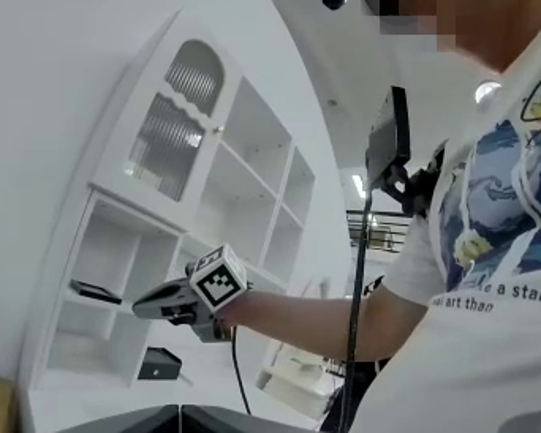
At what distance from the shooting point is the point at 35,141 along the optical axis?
1.530 ft

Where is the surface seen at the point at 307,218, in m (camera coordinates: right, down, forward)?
(0.187, 0.010, 1.281)

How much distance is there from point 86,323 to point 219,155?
2.370 ft

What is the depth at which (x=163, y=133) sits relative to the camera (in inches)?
23.16

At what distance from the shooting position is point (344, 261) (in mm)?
2787

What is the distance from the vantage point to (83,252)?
1.852 ft

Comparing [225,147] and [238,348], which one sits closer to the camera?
[225,147]

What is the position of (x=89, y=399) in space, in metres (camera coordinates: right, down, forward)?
(-0.390, 0.404, 0.323)

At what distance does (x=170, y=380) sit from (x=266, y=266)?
715 millimetres

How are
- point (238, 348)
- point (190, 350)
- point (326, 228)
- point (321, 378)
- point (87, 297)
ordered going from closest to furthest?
point (87, 297)
point (190, 350)
point (238, 348)
point (321, 378)
point (326, 228)

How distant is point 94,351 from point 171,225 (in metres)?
0.503

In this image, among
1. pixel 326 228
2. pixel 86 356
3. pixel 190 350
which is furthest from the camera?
pixel 326 228

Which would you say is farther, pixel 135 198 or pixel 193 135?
pixel 193 135

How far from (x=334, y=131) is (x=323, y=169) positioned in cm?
386.6

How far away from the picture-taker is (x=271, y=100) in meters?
1.477

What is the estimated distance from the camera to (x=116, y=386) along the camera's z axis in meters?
0.432

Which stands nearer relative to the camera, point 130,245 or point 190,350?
point 130,245

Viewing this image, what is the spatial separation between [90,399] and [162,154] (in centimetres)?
64.5

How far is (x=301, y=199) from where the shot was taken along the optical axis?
1.319 meters

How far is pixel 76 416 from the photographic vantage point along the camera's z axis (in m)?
0.250

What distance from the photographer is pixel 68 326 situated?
500 millimetres

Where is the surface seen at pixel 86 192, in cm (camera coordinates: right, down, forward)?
(-38.0, -7.7, 42.3)

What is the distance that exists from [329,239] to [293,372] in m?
1.216
